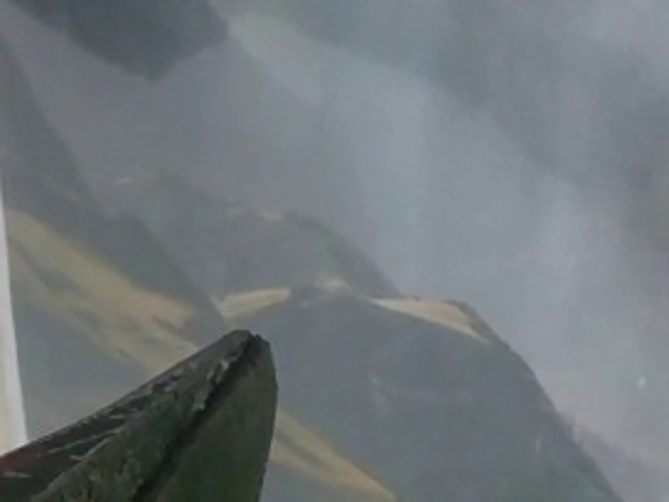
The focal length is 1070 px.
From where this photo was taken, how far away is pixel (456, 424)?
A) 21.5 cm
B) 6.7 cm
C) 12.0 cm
A
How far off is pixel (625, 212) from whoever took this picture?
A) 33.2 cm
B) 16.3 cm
B
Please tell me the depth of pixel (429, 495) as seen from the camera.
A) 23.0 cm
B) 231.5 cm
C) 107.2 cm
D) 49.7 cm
A
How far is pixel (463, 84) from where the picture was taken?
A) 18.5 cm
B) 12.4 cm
A
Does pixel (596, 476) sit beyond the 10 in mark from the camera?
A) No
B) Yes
A
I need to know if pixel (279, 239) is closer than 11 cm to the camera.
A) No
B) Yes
A
